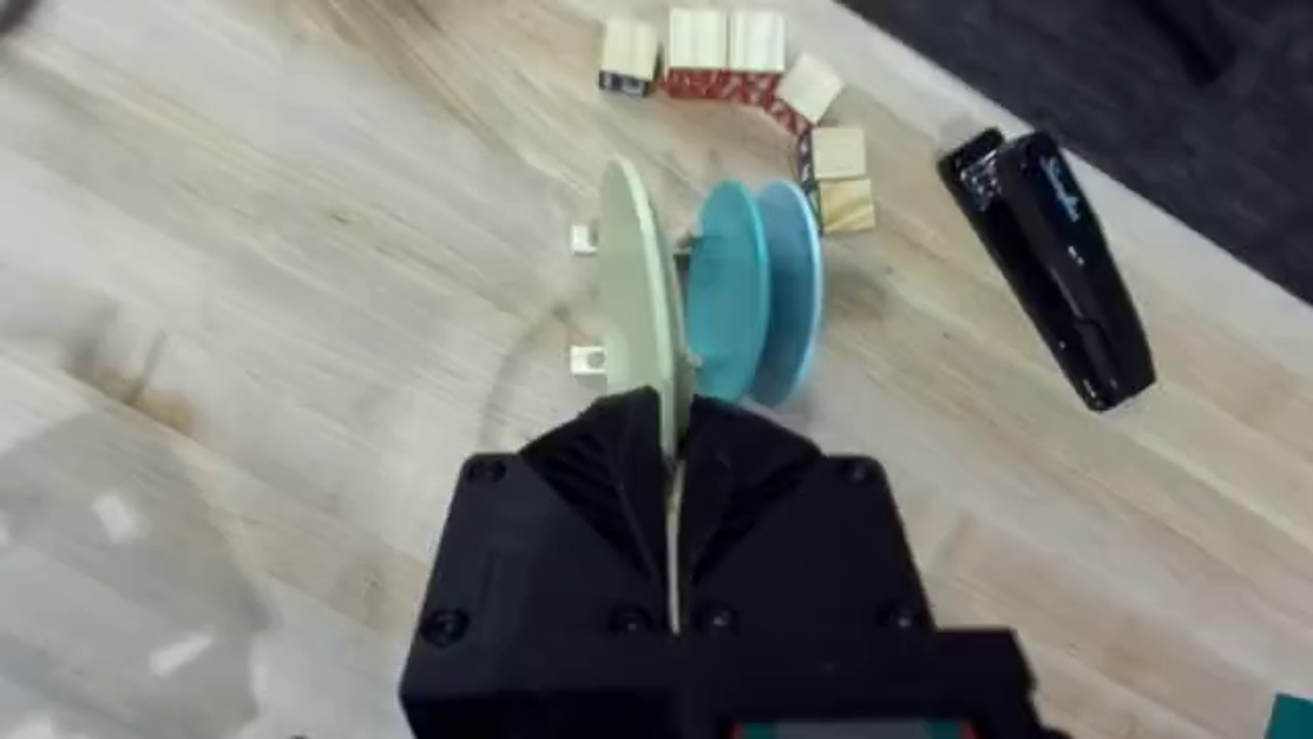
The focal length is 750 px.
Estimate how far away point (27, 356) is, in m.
0.404
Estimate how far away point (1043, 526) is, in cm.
46.2
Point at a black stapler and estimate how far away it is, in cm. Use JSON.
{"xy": [1010, 177], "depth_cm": 41.0}
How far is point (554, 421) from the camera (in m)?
0.432
